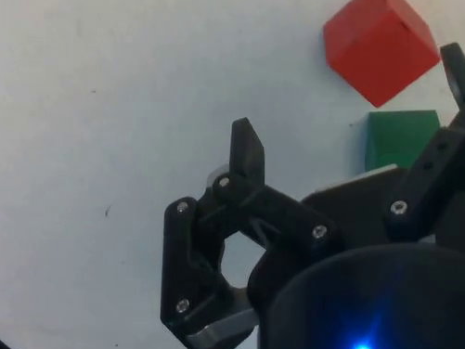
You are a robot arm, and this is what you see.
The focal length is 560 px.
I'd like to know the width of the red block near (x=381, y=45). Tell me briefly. Looks like 6.2 cm.
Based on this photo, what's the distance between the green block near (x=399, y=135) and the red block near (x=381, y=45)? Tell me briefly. 8.9 cm
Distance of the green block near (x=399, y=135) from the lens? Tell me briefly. About 39.8 cm.
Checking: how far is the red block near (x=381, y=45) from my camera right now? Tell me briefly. Close to 32.8 cm.
